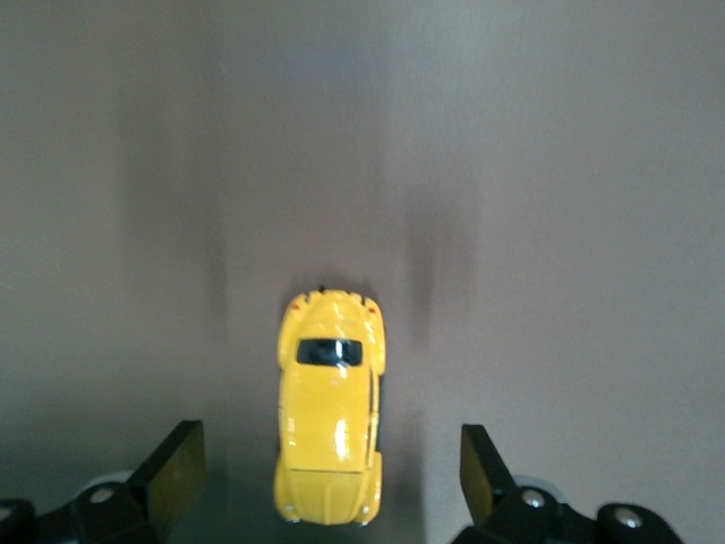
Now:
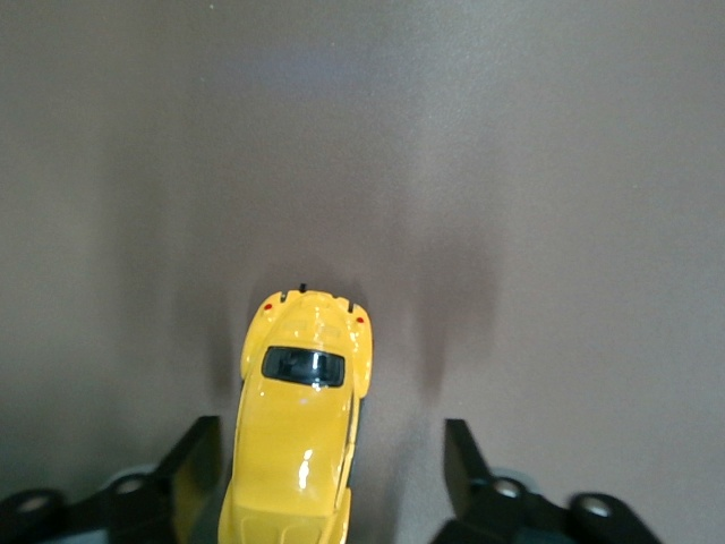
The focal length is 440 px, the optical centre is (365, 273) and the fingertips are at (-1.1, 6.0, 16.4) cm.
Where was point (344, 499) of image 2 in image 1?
[375, 460]
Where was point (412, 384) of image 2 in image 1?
[422, 361]
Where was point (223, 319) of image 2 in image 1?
[256, 320]
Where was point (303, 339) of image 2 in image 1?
[326, 330]
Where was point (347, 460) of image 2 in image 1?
[373, 426]
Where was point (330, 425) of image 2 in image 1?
[356, 398]
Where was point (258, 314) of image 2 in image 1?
[287, 314]
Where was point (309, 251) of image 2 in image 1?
[323, 254]
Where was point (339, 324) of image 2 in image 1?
[354, 316]
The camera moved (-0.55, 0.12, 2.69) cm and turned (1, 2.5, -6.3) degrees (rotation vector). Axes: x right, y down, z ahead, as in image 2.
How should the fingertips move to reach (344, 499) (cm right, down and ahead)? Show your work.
In image 1: (375, 460)
Lens distortion: small
With the camera's turn undone = (375, 460) rotated by (-1, -2.5, 6.3) degrees = (335, 468)
Disparity in y = 468 − 499 = -31 px
Pixels from centre = 468 − 273 = 195 px
Depth = (focal length × move down − pixels from centre × move ahead) / disparity = (440 × 0.12 − 195 × 2.69) / (-31) = (52.8 − 524.55) / (-31) = -471.75 / (-31) = 15.2 cm
Right of the camera = (x − centre x) × depth / focal length = (344 − 365) × 15.2 / 440 = -0.7 cm
Down from the camera = (y − centre y) × depth / focal length = (499 − 273) × 15.2 / 440 = 7.8 cm
From the fingertips = (right, down, depth) − fingertips = (-0.7, 7.8, 15.2) − (-1.1, 6.0, 16.4) = (0.4, 1.8, -1.2) cm
Would closing now pinch that exact spot? maybe
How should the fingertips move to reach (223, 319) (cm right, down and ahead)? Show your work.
In image 1: (256, 320)
Lens distortion: small
With the camera's turn undone = (256, 320) rotated by (-1, -2.5, 6.3) degrees = (230, 315)
Disparity in x = 230 − 223 = 7 px, too small to triangulate
Depth ≈ 16.6 cm
Right of the camera = (x − centre x) × depth / focal length = (223 − 365) × 16.6 / 440 = -5.4 cm
Down from the camera = (y − centre y) × depth / focal length = (319 − 273) × 16.6 / 440 = 1.7 cm
From the fingertips = (right, down, depth) − fingertips = (-5.4, 1.7, 16.6) − (-1.1, 6.0, 16.4) = (-4.3, -4.3, 0.2) cm
Would closing now pinch that exact spot? no
